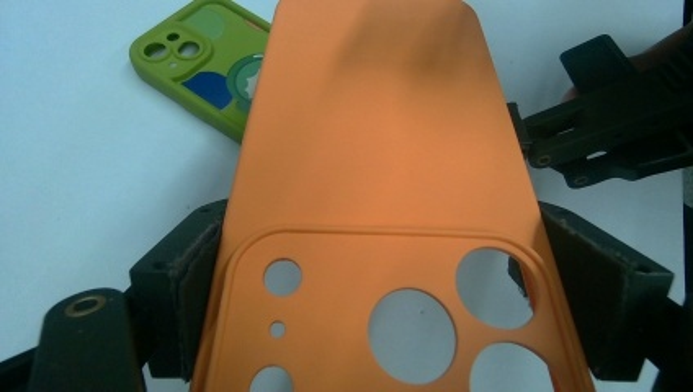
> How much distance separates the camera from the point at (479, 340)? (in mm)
Close to 66 millimetres.
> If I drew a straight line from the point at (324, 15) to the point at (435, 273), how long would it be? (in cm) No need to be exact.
approx 8 centimetres
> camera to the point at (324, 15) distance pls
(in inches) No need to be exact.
Somewhere near 4 inches.
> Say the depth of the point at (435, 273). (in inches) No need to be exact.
About 3 inches.
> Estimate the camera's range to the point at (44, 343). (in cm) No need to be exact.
I'd say 5 centimetres.
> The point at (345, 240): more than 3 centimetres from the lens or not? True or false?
True
